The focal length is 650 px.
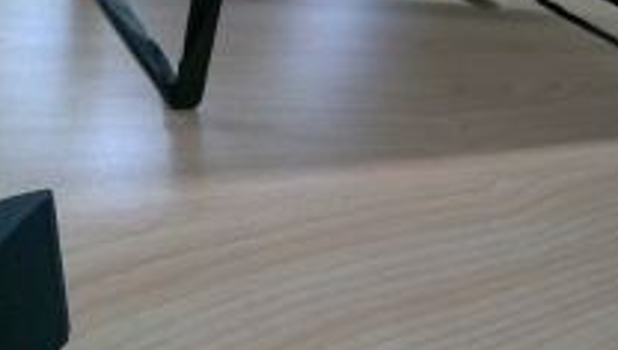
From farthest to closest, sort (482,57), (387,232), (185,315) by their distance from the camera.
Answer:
1. (482,57)
2. (387,232)
3. (185,315)

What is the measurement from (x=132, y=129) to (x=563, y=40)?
412 mm

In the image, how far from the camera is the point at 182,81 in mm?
287

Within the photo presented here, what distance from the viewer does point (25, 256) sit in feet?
0.268

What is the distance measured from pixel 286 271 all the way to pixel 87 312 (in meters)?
0.067

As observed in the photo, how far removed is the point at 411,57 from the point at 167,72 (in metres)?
0.178

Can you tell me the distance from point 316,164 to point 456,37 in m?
0.249

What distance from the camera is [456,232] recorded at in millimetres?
266

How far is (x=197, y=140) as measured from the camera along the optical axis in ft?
0.915

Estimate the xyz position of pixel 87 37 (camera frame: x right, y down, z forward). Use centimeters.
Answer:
(-11.5, -7.2, 33.8)

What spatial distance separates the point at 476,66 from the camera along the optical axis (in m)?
0.441

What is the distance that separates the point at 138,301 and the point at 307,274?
58 millimetres

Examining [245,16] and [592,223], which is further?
[245,16]

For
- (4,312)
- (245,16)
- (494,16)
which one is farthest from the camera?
(494,16)

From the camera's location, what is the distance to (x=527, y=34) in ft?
1.768

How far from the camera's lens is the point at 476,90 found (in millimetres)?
403

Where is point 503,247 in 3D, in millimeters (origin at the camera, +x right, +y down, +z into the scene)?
(80, 30, 264)

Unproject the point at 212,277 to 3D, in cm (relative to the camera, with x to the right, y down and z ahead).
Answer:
(-3.1, 3.3, 21.1)

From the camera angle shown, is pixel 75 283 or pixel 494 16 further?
pixel 494 16

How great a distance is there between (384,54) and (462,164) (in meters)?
0.128

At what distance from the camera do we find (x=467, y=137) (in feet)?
1.125

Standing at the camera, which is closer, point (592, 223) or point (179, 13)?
point (592, 223)

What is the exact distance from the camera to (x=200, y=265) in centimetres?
21.6
